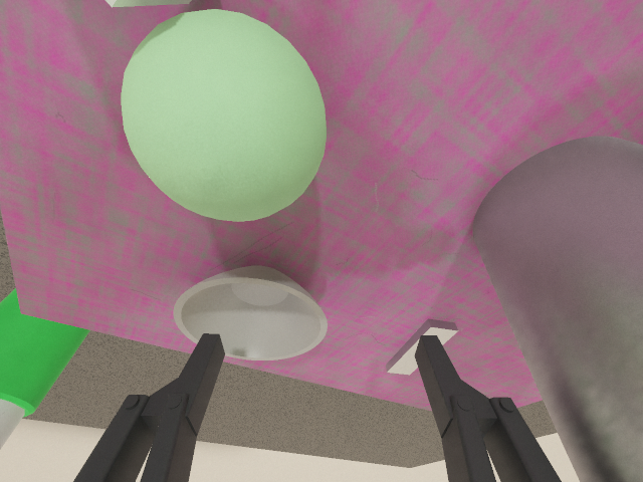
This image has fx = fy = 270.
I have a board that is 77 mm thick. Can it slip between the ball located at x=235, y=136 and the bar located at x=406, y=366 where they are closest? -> Yep
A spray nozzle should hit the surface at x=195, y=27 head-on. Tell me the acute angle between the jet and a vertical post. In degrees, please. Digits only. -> 63
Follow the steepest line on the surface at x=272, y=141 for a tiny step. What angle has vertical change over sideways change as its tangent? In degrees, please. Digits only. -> 37
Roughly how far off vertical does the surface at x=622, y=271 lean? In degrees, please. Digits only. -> 6
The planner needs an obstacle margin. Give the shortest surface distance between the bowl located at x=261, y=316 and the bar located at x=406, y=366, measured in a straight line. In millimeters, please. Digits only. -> 85
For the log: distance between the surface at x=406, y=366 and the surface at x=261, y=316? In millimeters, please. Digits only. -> 141
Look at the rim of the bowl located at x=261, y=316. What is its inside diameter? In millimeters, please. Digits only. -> 77
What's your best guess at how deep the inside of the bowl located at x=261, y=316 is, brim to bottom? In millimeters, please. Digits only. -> 27
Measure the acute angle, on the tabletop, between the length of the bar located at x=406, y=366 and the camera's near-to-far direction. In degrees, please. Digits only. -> 15
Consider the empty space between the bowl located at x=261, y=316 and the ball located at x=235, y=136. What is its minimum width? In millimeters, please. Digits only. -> 40
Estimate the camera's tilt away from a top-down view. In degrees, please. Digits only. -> 42
